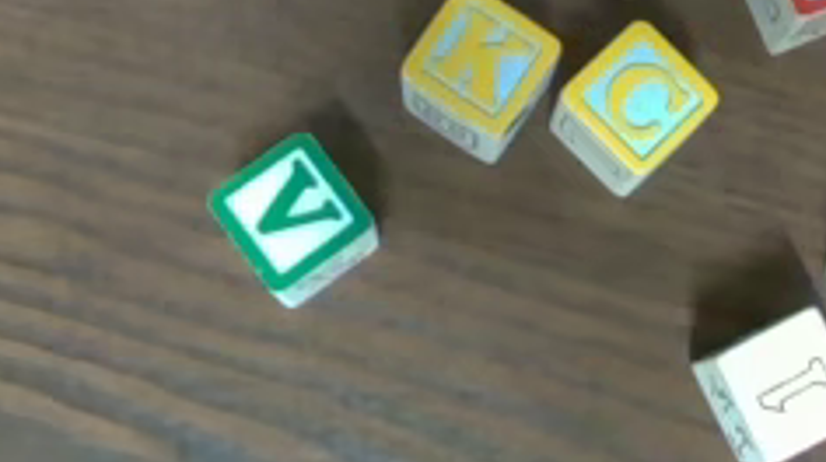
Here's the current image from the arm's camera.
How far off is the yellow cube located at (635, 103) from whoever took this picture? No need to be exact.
11 inches

